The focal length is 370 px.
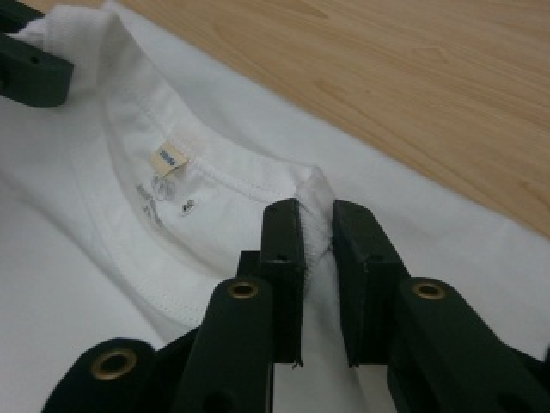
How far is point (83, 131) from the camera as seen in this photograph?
170mm

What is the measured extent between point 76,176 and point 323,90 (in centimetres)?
13.3

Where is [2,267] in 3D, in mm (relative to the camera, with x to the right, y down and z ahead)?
(-124, 28, 171)

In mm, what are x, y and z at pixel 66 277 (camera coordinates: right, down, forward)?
(-91, 31, 164)

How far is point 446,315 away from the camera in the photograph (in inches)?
2.41

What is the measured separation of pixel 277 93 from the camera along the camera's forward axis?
21.0 centimetres

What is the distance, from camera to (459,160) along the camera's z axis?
0.173m

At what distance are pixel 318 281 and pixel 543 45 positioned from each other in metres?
0.213

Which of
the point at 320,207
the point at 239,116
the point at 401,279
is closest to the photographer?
the point at 401,279

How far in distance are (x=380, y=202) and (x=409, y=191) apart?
0.014m

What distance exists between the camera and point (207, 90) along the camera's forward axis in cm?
20.9

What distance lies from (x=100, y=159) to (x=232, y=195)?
7.0 centimetres

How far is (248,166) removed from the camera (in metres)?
0.142

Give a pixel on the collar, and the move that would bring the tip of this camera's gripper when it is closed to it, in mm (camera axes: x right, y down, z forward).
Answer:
(201, 172), offset (-41, -20, 39)

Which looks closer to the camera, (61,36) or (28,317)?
(61,36)

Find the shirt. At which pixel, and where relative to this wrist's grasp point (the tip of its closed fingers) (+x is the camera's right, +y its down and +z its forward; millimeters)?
[21,302], offset (-120, 34, 49)

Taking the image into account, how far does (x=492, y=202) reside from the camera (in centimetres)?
16.0

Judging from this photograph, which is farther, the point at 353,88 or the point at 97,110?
the point at 353,88

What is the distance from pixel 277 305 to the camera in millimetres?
75
